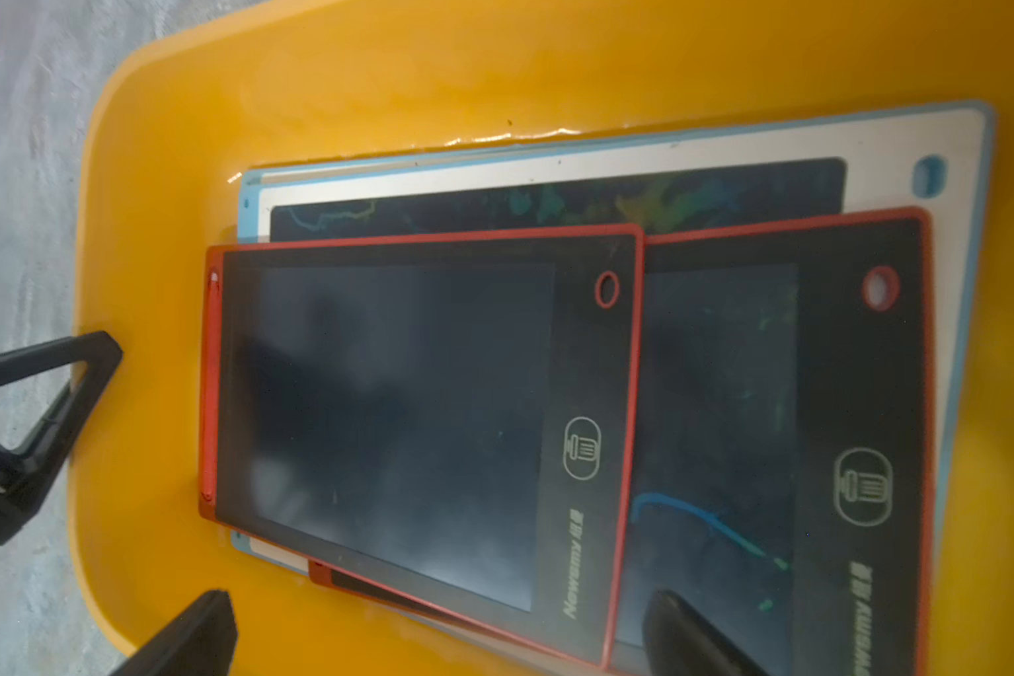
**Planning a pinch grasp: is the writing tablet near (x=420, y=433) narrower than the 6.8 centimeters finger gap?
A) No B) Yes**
A

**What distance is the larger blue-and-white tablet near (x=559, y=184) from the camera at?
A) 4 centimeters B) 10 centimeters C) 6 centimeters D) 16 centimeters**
D

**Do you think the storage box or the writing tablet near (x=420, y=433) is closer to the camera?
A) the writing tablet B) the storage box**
B

